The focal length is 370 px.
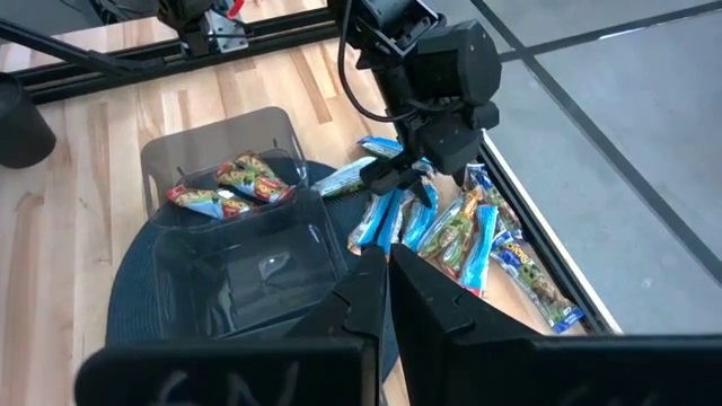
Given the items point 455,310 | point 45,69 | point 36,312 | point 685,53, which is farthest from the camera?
point 685,53

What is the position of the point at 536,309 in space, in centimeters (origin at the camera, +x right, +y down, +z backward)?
(22.0, 13.4, -45.3)

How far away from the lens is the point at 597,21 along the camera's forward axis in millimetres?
2133

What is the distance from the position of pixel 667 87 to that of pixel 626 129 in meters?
0.426

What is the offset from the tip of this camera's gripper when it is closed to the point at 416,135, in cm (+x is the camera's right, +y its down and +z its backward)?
(5.4, -9.1, -30.3)

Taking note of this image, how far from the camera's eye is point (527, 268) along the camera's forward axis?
1.502 ft

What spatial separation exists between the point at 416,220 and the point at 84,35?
73.3cm

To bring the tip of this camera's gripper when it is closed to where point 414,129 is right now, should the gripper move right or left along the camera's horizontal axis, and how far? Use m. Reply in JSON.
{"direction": "right", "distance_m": 0.052}

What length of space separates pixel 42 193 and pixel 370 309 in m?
0.656

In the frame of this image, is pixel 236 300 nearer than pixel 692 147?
Yes

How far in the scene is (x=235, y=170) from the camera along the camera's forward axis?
519mm

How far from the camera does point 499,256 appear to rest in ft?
1.561

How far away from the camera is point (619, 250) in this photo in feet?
4.594

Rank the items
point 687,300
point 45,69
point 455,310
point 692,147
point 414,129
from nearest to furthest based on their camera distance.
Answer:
1. point 455,310
2. point 414,129
3. point 45,69
4. point 687,300
5. point 692,147

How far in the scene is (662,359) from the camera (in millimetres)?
36

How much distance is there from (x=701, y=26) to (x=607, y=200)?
1.502 metres

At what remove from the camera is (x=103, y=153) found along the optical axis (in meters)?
0.569

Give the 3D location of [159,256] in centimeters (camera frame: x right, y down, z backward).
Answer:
(-22.2, 6.2, -40.8)

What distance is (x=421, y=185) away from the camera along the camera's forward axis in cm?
47.4

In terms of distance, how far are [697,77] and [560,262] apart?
220.7 cm

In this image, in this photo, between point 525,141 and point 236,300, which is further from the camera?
point 525,141

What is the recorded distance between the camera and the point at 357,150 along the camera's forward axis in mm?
578

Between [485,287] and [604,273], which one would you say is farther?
[604,273]

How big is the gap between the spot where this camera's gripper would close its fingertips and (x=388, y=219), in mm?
373

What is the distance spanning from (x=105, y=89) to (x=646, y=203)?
1.867 metres

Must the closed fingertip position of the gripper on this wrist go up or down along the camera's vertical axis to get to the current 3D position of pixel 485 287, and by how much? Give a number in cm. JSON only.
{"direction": "down", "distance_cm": 9.1}

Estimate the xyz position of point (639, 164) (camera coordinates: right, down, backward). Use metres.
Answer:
(1.242, -0.163, -1.615)
